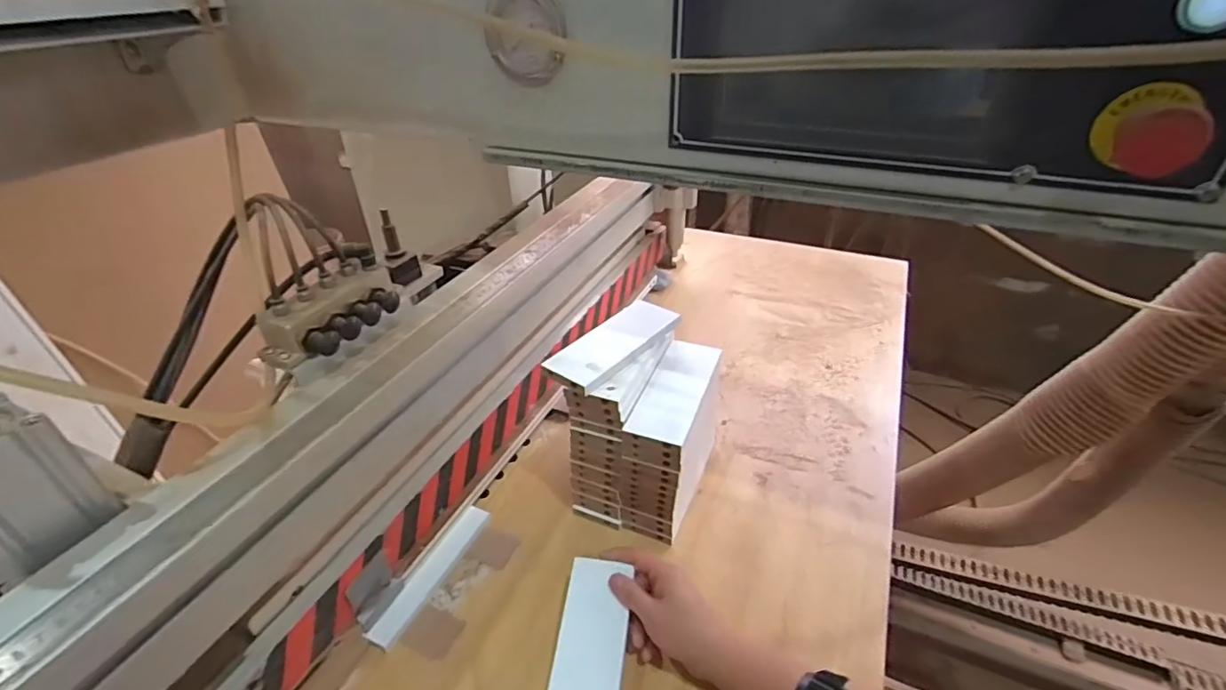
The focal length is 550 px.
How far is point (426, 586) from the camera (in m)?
0.582
